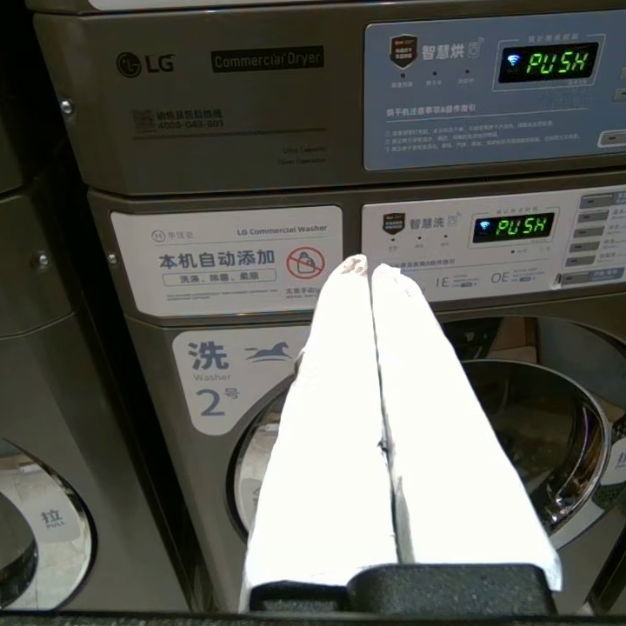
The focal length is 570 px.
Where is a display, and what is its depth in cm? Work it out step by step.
Pixel: (557, 62)
Endpoints: (501, 65), (594, 59)
Apparent size = √((594 − 501)² + (65 − 59)²) = 93 px
Actual size ≈ 6.8 cm
Distance from the camera = focal length × actual size / apparent size = 570 × 6.8 / 93 = 41.7 cm
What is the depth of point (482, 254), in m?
0.49
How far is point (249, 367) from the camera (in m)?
0.56
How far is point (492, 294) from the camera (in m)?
0.52
